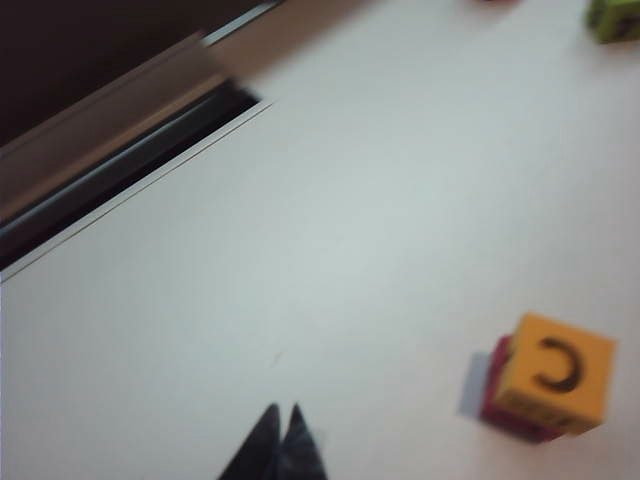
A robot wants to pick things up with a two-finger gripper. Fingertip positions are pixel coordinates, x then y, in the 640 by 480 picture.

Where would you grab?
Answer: [[486, 354], [610, 398]]

